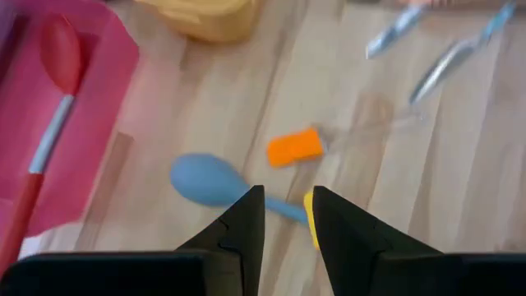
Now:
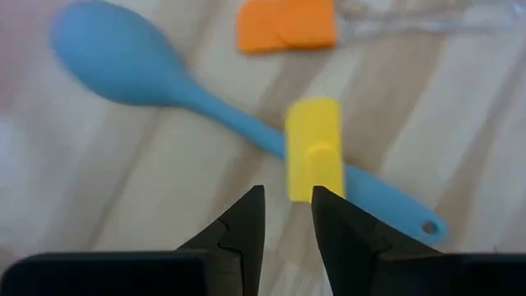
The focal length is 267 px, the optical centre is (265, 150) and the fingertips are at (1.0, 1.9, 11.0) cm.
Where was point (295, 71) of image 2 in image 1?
[304, 172]
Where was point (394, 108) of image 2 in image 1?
[365, 183]
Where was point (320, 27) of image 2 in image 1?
[312, 147]
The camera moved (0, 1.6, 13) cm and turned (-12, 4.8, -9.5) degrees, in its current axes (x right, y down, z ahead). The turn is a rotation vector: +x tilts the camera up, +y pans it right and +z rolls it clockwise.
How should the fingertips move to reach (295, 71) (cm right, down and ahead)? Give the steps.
Match in image 1: (304, 172)
Lens distortion: small
Without the rotation = (304, 172) rotated by (12, -4.8, 9.5) degrees = (282, 120)
Shift in y = 120 - 71 = 49 px
Pixels from centre = 120 - 150 = -30 px
Depth = (focal length * move down - pixels from centre * move ahead) / shift = (267 * 1.6 - (-30) * 13) / 49 = (427.2 - (-390)) / 49 = 817.2 / 49 = 16.7 cm
Right of the camera = (x - centre x) * depth / focal length = (295 - 265) * 16.7 / 267 = 1.9 cm
Down from the camera = (y - centre y) * depth / focal length = (71 - 150) * 16.7 / 267 = -4.9 cm
Offset = (right, down, depth) - fingertips = (1.9, -4.9, 16.7) - (1.0, 1.9, 11.0) = (0.9, -6.8, 5.7) cm
Is that point where the fingertips would close? no
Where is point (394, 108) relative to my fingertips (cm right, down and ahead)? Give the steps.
Match in image 1: (365, 183)
Lens distortion: small
Without the rotation = (365, 183) rotated by (12, -4.8, 9.5) degrees = (337, 141)
Shift in x = 337 - 394 = -57 px
Pixels from centre = 337 - 265 = 72 px
Depth = (focal length * move right - pixels from centre * move ahead) / shift = (267 * 0 - 72 * 13) / (-57) = (0 - 936) / (-57) = -936 / (-57) = 16.4 cm
Right of the camera = (x - centre x) * depth / focal length = (394 - 265) * 16.4 / 267 = 7.9 cm
Down from the camera = (y - centre y) * depth / focal length = (108 - 150) * 16.4 / 267 = -2.6 cm
Offset = (right, down, depth) - fingertips = (7.9, -2.6, 16.4) - (1.0, 1.9, 11.0) = (6.9, -4.5, 5.4) cm
Is that point where the fingertips would close? no
